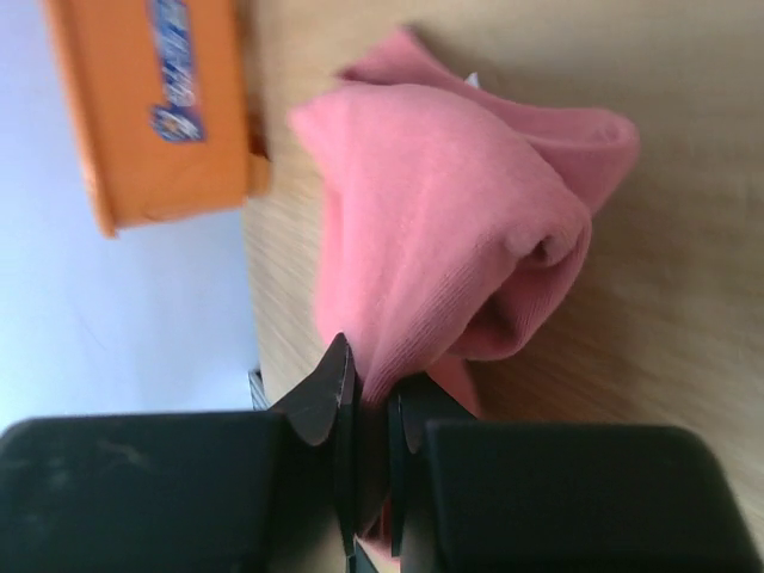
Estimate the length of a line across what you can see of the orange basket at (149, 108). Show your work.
Real size ≈ 17.6 cm
Edges: (70, 120), (255, 76)
Apparent size = √((255 - 70)² + (120 - 76)²) = 190 px
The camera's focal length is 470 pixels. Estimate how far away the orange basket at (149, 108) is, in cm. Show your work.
Depth = focal length · real size / apparent size = 470 · 17.6 / 190 = 43.5 cm
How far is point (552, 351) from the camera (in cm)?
20.9
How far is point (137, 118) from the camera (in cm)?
41.2
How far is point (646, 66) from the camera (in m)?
0.149
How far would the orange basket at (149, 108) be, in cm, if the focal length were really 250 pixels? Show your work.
Depth = focal length · real size / apparent size = 250 · 17.6 / 190 = 23.2 cm
